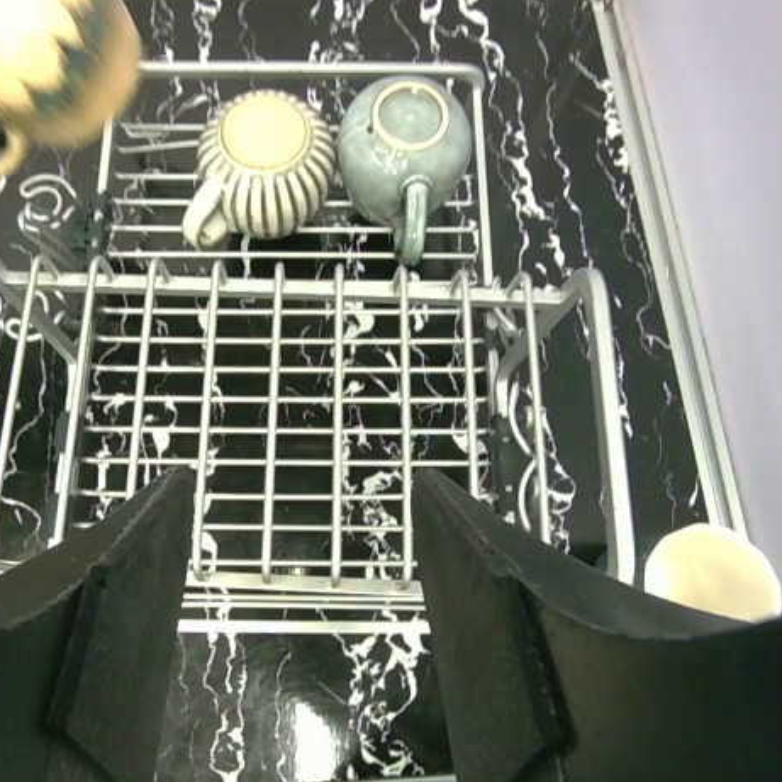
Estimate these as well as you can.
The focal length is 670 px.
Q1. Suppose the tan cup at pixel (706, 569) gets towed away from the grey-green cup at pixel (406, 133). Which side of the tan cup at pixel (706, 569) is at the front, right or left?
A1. Right.

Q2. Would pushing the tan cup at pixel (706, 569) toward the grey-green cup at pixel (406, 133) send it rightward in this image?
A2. No.

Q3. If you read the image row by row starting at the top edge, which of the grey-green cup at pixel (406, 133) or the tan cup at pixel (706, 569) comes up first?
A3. The grey-green cup.

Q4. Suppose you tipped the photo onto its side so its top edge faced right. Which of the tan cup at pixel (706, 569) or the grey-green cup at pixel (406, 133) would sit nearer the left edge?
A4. The tan cup.

